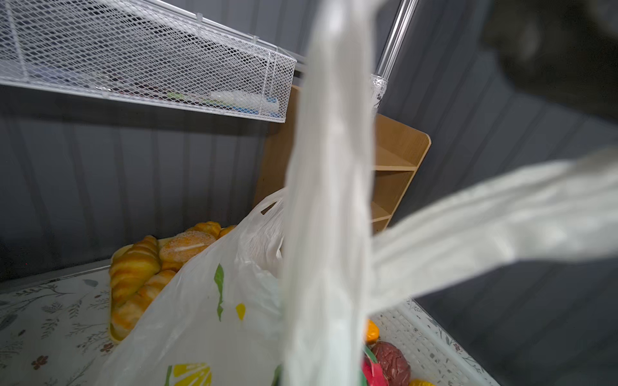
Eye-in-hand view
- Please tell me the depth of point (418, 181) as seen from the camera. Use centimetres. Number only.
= 63.6
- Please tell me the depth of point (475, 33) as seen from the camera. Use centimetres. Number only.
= 50.8
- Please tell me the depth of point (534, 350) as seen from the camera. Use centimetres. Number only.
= 48.0
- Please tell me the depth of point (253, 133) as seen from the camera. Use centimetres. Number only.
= 54.5
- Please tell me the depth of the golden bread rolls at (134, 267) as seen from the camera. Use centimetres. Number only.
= 41.6
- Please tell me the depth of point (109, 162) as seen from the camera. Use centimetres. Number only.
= 40.3
